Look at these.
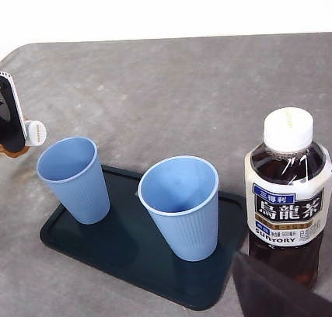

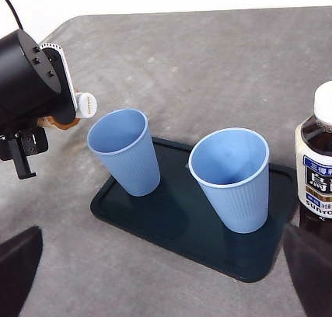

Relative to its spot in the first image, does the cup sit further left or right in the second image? Right
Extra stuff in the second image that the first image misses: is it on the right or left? Left
